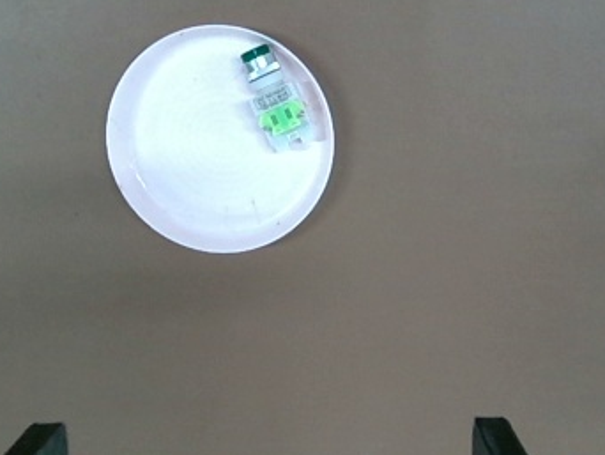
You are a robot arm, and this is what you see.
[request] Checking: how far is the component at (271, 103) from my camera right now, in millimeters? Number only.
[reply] 528
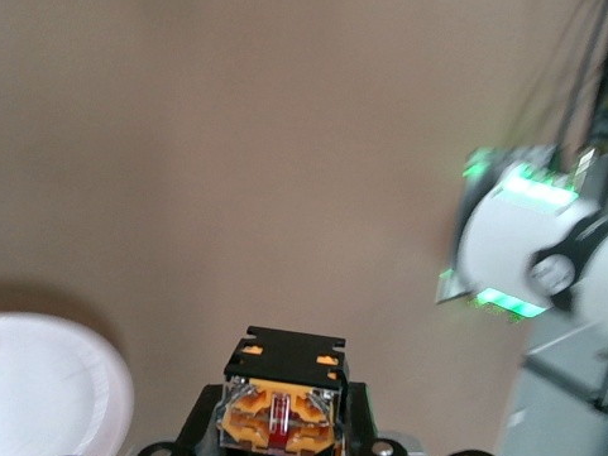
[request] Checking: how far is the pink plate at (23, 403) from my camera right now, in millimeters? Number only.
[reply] 346
